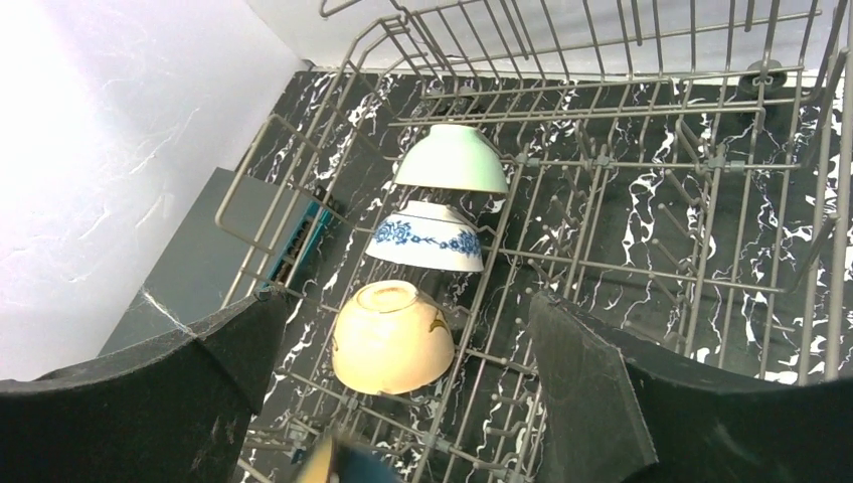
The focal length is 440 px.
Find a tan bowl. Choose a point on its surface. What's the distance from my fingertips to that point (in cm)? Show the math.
Where the fingertips would meet: at (404, 297), depth: about 14.9 cm
Tan bowl: at (392, 341), depth: about 36.2 cm
Ahead = object depth - fingertip depth = 36.2 - 14.9 = 21.3 cm
Right of the fingertips: about -2.1 cm
Down from the fingertips: about 6.2 cm
Total distance = sqrt(ahead^2 + right^2 + down^2) = sqrt(21.3^2 + (-2.1)^2 + 6.2^2) = 22.3 cm
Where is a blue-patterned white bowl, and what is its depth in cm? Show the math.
Pixel: (421, 238)
Edges: (377, 227), (479, 243)
Size in the image = sqrt((479 - 377)^2 + (243 - 227)^2) = 103 px
True size: about 9.7 cm
Depth = focal length * true size / size in the image = 440 * 9.7 / 103 = 41.4 cm
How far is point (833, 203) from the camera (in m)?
0.364
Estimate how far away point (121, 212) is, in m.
0.725
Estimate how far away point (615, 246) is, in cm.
43.5
